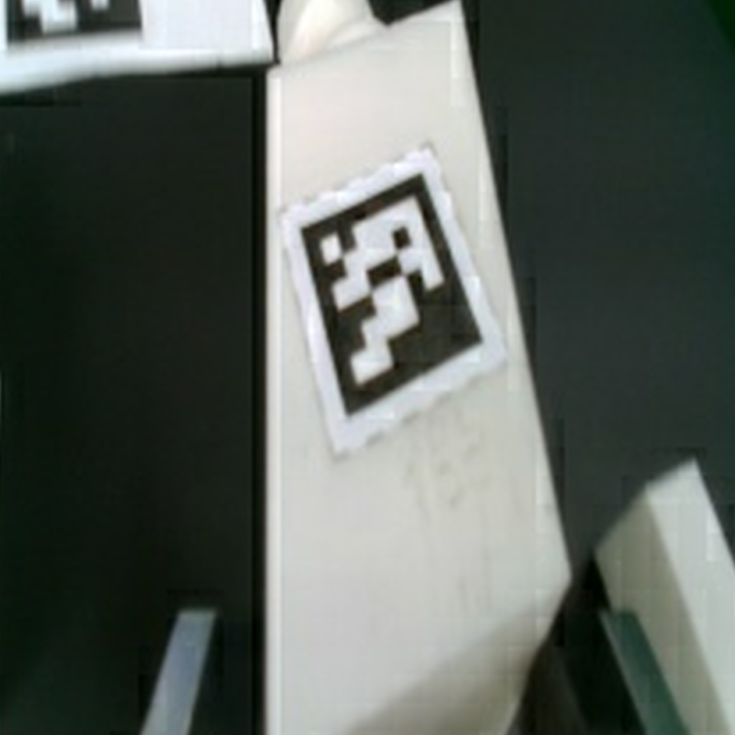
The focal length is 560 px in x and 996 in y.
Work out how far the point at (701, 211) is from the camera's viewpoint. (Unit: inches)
10.2
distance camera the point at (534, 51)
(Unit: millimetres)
271
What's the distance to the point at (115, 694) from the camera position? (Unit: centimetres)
14.9
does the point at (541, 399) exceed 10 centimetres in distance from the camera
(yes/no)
yes
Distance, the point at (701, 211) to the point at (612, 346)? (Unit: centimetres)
7.7
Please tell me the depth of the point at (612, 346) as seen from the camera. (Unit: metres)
0.221
